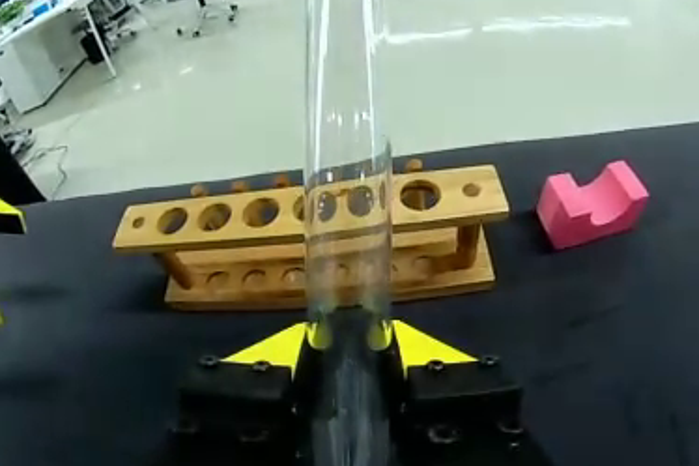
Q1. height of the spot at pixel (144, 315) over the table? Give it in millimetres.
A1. 0 mm

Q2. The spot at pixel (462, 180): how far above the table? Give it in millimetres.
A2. 83 mm

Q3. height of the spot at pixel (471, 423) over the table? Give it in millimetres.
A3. 157 mm

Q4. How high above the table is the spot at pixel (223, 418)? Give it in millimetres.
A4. 163 mm

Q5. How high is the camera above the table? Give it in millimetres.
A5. 240 mm

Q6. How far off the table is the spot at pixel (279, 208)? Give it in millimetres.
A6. 81 mm

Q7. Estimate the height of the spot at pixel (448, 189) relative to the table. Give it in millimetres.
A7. 84 mm

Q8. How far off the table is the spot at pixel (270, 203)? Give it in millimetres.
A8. 81 mm

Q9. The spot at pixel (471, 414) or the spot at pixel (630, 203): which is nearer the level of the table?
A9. the spot at pixel (630, 203)

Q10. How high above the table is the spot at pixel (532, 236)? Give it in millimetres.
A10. 0 mm

